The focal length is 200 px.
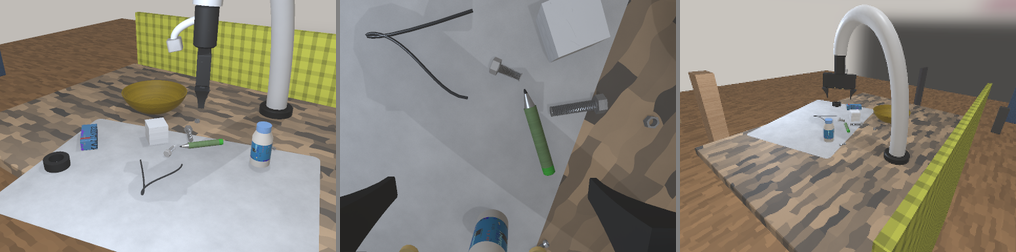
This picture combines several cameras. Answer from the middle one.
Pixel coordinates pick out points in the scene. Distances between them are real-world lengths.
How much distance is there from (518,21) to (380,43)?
0.15 meters

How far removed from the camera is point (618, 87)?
8.77 inches

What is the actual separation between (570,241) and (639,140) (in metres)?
0.16

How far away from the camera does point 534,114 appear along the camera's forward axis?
8.56 inches

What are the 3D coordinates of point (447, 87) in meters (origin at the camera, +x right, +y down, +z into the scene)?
(-0.069, -0.044, 0.228)

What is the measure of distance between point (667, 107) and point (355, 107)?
362 millimetres

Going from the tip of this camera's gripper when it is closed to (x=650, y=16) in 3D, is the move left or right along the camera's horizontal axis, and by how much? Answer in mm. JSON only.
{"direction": "right", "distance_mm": 156}

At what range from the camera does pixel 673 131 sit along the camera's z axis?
0.23 metres

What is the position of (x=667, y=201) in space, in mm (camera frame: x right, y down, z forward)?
(200, 95, 250)

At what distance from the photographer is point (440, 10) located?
211 millimetres

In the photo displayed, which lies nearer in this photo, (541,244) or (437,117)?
(437,117)

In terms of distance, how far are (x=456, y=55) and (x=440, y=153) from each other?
0.12m

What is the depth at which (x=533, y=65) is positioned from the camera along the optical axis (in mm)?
220

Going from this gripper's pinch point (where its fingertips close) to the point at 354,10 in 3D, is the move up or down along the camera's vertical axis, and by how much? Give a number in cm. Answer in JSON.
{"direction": "up", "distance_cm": 15.5}

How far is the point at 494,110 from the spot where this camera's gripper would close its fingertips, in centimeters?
13.9

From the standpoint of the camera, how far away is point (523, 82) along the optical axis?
0.736 feet

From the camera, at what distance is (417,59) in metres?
0.22

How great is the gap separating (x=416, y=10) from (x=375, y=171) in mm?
198

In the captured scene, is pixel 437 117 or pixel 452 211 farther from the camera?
pixel 452 211

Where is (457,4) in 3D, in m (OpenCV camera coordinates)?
(-0.053, -0.128, 0.210)

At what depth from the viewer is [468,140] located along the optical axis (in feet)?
0.79

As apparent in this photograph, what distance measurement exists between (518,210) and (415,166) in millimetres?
143

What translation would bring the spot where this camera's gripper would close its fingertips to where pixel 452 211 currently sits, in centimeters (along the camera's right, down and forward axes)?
(-6.5, 8.1, 16.0)

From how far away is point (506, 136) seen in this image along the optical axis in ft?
0.78

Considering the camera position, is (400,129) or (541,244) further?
(541,244)
